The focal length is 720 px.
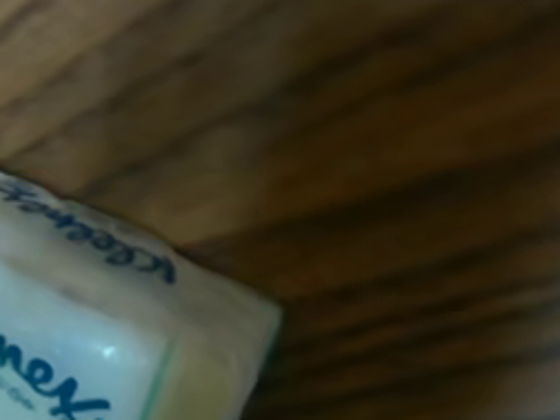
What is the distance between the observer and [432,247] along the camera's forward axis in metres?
0.086

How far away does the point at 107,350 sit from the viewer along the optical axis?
73 millimetres

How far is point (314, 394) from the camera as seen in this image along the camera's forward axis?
92mm

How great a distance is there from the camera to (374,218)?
0.281 feet

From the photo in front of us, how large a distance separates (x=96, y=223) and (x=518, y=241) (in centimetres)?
4.7

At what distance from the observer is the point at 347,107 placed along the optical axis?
0.083 m

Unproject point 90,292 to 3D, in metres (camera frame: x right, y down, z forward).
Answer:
(-0.020, 0.009, 0.075)

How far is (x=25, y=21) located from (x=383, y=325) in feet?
0.185

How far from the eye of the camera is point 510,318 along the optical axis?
0.086 meters

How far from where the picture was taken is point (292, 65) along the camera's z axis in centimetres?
8.3

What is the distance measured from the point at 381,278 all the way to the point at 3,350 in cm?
4.4

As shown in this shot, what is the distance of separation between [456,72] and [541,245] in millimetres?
20

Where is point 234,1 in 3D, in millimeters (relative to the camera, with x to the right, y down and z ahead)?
(-5, -23, 82)

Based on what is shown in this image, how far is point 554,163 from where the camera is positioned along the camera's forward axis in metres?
0.082

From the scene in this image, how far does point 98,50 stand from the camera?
0.280 ft

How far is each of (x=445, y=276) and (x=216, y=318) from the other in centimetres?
2.6

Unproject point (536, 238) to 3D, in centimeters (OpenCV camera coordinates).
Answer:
(2.6, 0.3, 8.4)
